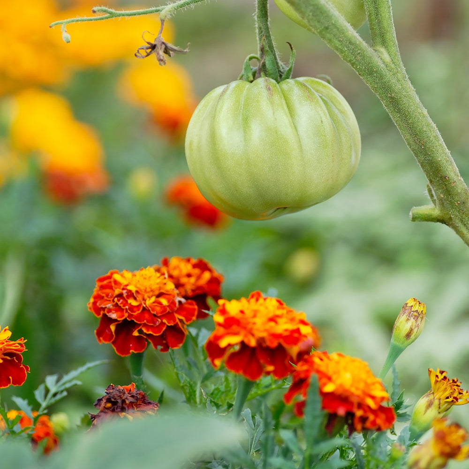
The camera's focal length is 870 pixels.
The z-distance from the camera to the tomato calyx seen at 267,66 is forty-two centimetres.
The z-distance from the camera to the red and orange marigold seen at 259,337 is thirty-five centimetres.
The z-distance from the camera to the unripe tomato fruit seen at 272,146 is thirty-nine centimetres.
The z-distance from the camera to the marigold bud seen at 409,323 is forty centimetres.
The z-distance from the camera to the serrated leaf seen at 313,414 is thirty-three centimetres.
The z-distance from the camera to the surface at 191,399 is forty-two centimetres.
The surface at 264,167 has a depth from the camera of thirty-nine centimetres.
From the lens, the surface at 306,183 is about forty centimetres away.
